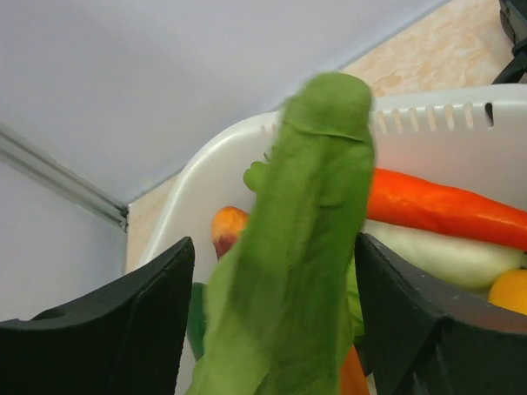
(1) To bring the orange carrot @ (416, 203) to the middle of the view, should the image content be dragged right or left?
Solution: left
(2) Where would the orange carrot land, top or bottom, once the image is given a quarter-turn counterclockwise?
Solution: top
